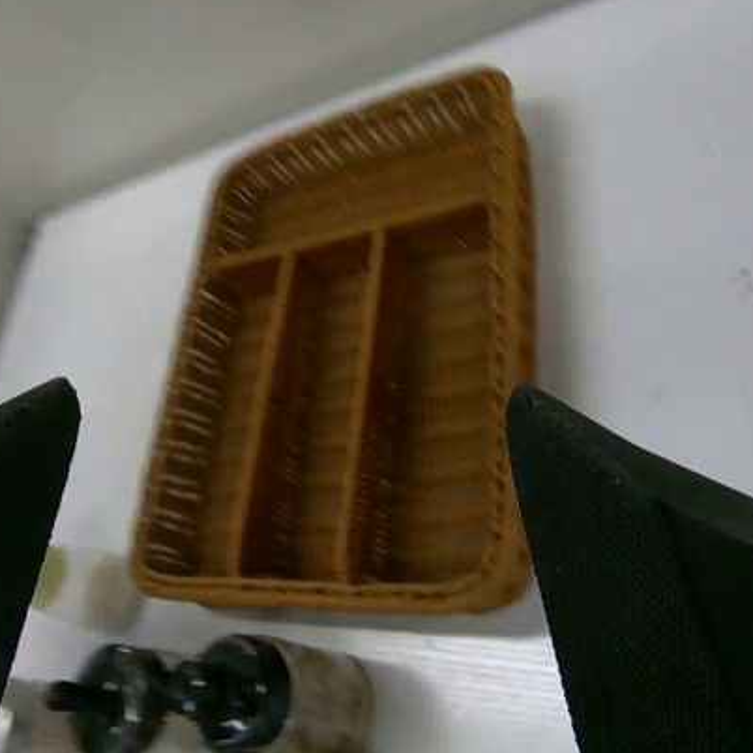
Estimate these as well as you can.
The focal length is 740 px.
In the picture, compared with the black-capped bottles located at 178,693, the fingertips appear higher.
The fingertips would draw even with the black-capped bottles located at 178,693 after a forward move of 0.6cm.
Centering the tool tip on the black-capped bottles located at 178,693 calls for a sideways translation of 6.6cm to the left.
